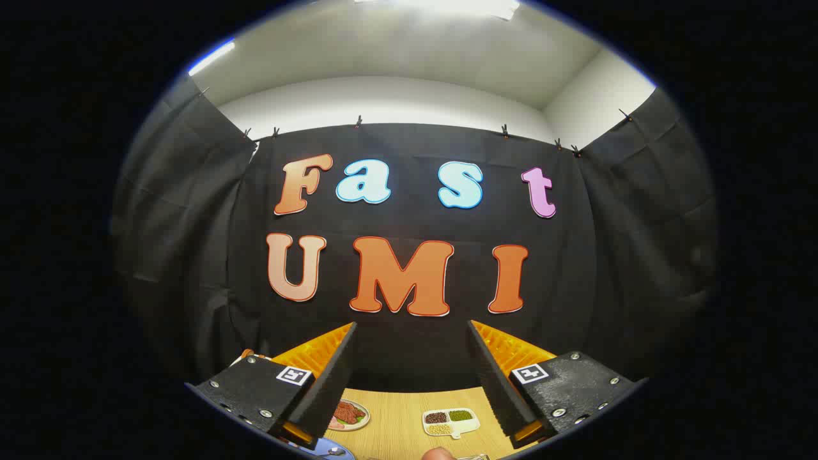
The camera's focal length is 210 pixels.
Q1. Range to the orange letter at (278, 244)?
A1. 72.6 cm

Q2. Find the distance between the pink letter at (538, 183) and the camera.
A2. 82.4 cm

